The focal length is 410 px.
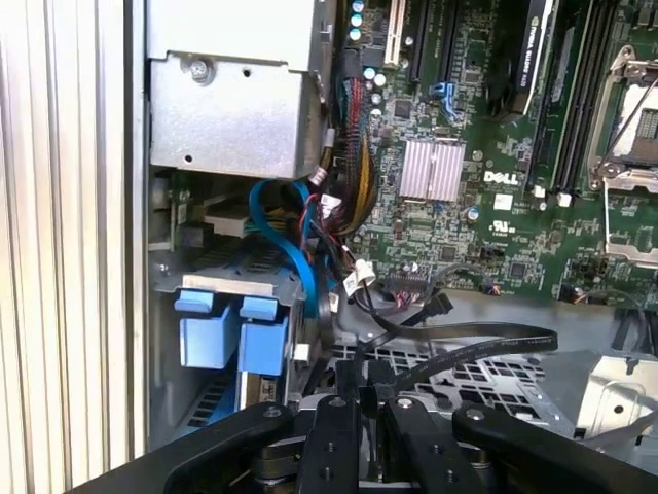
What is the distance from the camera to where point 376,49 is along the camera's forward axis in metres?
0.284

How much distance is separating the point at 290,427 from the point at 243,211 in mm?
171

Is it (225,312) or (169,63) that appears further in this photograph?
(225,312)

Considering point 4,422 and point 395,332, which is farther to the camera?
point 4,422

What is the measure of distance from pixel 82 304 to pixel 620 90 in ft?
1.539

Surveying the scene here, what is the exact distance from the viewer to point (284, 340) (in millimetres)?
199

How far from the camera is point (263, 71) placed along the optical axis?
0.163 metres

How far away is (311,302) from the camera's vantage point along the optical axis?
0.781 feet

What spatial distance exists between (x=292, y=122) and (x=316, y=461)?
0.420 ft

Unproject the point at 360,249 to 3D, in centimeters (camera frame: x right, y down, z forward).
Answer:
(2.5, -0.1, 32.5)

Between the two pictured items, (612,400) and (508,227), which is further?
(508,227)

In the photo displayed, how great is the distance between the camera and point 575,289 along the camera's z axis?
31.6 cm

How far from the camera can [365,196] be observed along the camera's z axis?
24.5 cm

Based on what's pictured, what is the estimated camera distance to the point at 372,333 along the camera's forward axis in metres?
0.346

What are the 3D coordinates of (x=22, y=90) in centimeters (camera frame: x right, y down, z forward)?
(-24.9, -13.0, 32.5)

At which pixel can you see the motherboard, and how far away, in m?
[494,154], 0.305 m

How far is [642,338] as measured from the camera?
1.108 feet

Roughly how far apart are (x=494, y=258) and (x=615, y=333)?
0.439 ft
